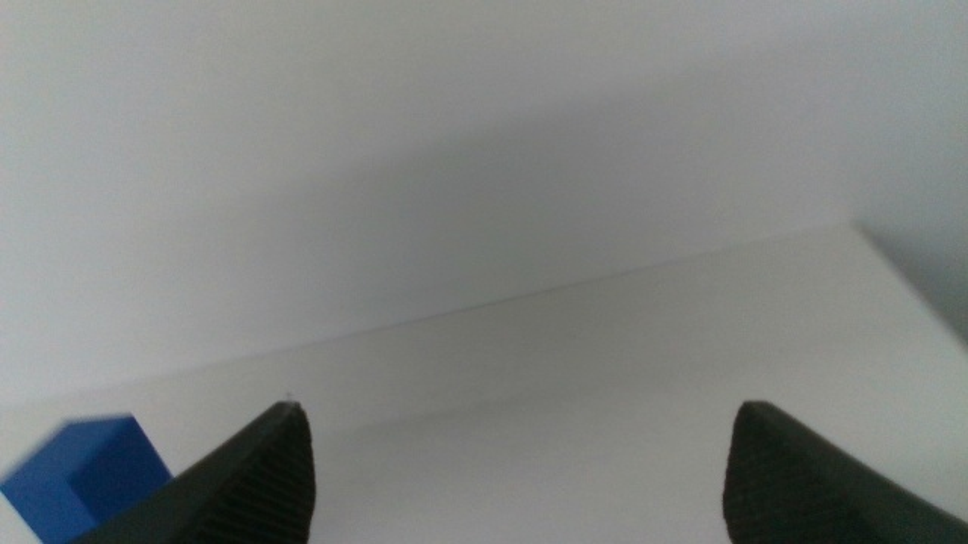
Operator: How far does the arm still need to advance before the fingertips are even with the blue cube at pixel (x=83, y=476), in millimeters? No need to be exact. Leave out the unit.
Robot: 185
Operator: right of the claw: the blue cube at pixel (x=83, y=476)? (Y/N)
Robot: N.
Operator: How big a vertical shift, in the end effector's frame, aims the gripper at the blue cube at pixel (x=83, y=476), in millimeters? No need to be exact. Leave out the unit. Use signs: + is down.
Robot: +144
